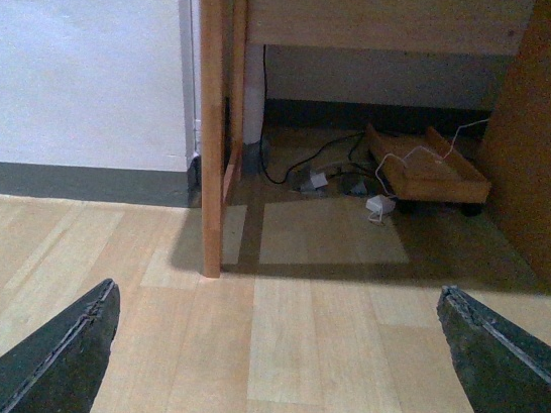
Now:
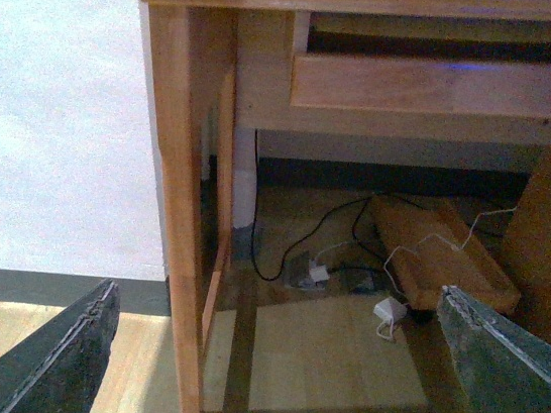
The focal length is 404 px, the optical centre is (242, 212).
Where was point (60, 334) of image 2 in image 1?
on the gripper
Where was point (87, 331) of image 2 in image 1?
on the gripper
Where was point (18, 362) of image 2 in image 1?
on the gripper
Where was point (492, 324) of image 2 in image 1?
on the gripper
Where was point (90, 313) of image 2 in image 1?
on the gripper
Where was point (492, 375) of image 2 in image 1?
on the gripper
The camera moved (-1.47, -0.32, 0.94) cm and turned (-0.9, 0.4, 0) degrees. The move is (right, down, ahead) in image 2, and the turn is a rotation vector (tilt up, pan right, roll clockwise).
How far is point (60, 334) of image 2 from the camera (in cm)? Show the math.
In image 1: it moves with the camera, so can't triangulate
Depth by eye ≈ 7.6 cm
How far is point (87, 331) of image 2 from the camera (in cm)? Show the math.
In image 1: it moves with the camera, so can't triangulate
Depth by eye ≈ 8.2 cm
